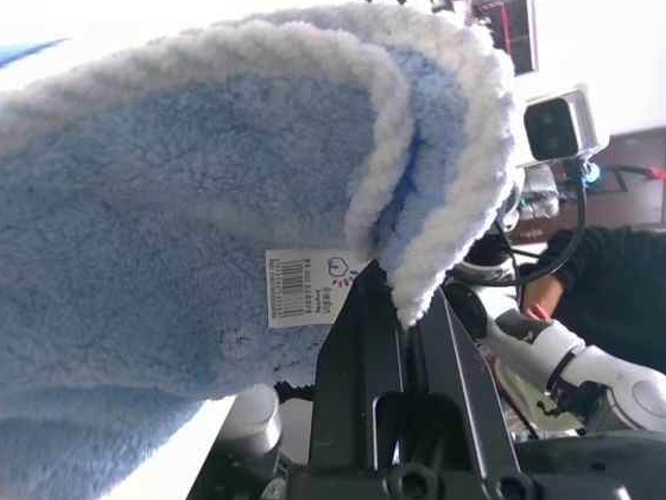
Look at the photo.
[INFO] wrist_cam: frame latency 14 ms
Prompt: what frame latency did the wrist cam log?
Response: 14 ms

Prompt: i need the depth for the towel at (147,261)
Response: About 12.1 cm.

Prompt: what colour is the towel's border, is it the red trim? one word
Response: White

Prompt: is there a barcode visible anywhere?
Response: Yes, there's a barcode on the tag.

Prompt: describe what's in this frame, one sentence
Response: A black gripper holds a fluffy fabric item by its edge, with a white robot arm and a person in dark clothing in the background.

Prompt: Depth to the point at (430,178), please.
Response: Roughly 9.4 cm from the viewpoint.

